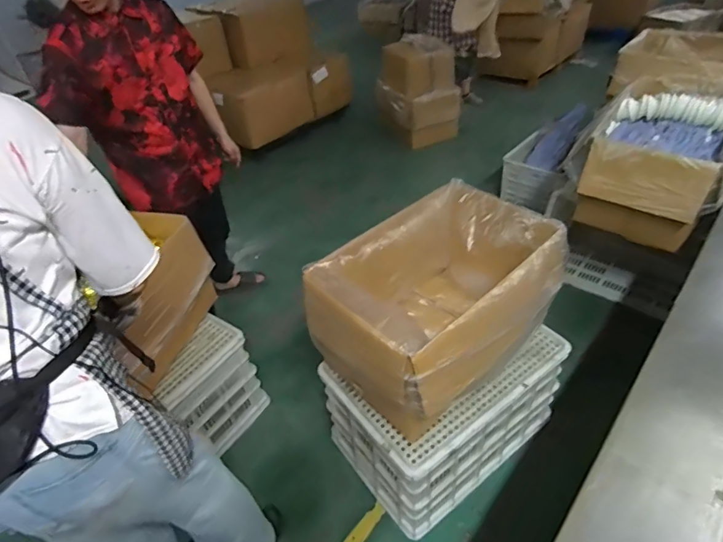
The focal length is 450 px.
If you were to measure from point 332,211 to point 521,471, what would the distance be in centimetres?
172.5

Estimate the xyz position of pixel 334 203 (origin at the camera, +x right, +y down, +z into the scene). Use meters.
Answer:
(-0.164, -0.412, 2.777)

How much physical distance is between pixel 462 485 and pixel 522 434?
31.0 centimetres

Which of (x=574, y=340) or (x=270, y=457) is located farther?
(x=574, y=340)

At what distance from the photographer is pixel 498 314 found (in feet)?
3.63

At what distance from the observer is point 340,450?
1.66m

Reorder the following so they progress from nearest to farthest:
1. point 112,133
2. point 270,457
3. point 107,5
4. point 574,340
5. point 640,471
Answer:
point 640,471, point 107,5, point 112,133, point 270,457, point 574,340

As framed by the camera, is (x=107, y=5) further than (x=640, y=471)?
Yes

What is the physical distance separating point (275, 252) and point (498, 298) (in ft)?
5.82

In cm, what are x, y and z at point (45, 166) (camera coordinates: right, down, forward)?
(-43.0, -14.2, 61.7)

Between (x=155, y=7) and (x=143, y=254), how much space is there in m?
1.19

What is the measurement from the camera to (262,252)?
2.68 m

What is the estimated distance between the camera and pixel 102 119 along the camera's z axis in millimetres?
1488

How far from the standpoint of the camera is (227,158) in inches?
77.06

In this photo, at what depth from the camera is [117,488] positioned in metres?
0.75

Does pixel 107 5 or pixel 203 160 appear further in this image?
pixel 203 160

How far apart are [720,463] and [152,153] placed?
5.863 feet

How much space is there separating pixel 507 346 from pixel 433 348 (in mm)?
273

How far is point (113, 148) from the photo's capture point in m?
1.55

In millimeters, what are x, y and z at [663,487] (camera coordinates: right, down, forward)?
(565, 405, 849)

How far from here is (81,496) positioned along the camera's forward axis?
2.278 ft

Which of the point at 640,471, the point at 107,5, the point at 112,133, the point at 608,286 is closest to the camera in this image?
the point at 640,471

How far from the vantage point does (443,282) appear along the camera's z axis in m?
1.69
